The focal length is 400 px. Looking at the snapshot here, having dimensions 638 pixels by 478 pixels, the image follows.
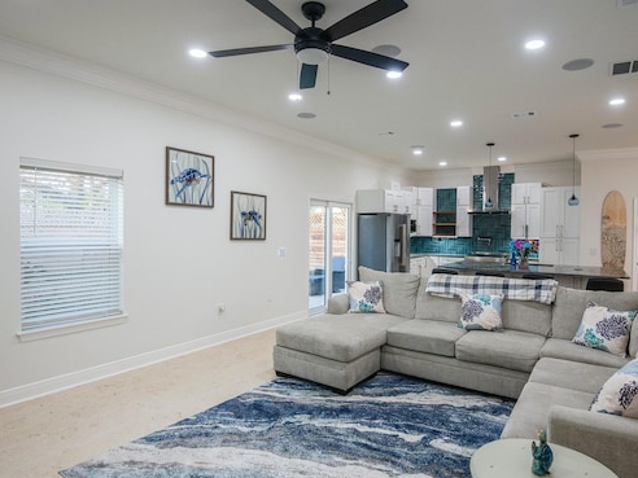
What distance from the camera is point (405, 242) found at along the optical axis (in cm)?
791

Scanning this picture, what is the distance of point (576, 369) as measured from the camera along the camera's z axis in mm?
2752

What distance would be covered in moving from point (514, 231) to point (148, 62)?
741 centimetres

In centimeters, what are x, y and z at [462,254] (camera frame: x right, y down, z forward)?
(339, 37, 945)

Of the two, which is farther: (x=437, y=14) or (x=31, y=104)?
(x=31, y=104)

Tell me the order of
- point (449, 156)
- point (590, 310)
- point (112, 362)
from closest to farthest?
1. point (590, 310)
2. point (112, 362)
3. point (449, 156)

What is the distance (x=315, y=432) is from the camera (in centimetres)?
281

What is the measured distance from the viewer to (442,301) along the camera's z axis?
416 centimetres

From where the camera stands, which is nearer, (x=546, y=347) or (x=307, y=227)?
(x=546, y=347)

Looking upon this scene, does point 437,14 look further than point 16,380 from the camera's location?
No

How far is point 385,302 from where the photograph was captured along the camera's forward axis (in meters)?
4.53

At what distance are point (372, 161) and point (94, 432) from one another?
6.63m

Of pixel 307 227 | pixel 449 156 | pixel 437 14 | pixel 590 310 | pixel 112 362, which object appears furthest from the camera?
pixel 449 156

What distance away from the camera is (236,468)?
2.39 metres

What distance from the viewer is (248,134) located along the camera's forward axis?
214 inches

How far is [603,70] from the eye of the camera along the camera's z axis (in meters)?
3.68

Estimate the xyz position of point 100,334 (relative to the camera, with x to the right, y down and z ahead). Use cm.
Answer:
(-209, 92, 389)

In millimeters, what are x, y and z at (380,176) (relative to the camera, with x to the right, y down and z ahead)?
(1315, -1321, 8556)

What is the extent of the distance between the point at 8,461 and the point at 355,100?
14.2 ft

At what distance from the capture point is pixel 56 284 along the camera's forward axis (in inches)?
142

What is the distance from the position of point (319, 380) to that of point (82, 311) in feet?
7.54

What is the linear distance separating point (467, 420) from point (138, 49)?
3.97 meters

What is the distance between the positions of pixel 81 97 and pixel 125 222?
1.19 m
